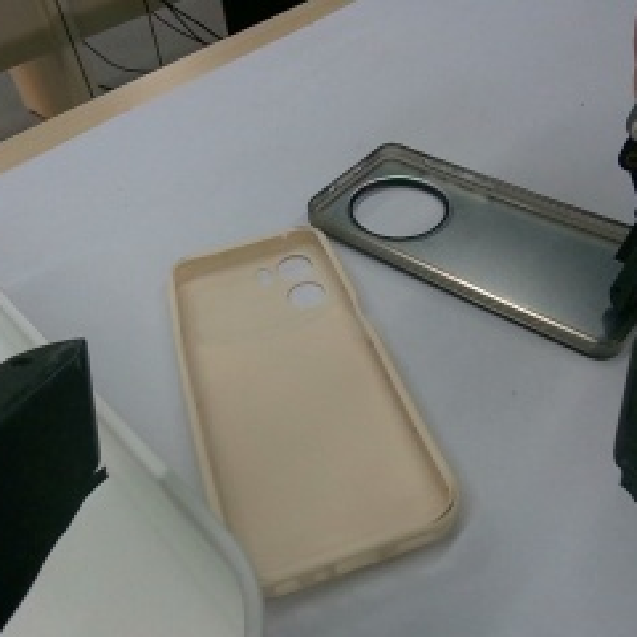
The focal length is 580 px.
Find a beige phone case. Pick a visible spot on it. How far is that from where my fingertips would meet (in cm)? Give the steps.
Where the fingertips would meet: pixel (358, 356), depth ~ 11.4 cm
Beige phone case: pixel (325, 468), depth ~ 21.0 cm
Ahead = object depth - fingertip depth = 21.0 - 11.4 = 9.6 cm
Right of the fingertips ~ -0.4 cm
Down from the fingertips ~ 4.7 cm
Total distance = sqrt(ahead**2 + right**2 + down**2) = sqrt(9.6**2 + (-0.4)**2 + 4.7**2) = 10.7 cm
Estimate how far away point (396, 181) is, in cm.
33.4
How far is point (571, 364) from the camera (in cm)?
23.3
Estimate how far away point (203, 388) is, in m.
0.242
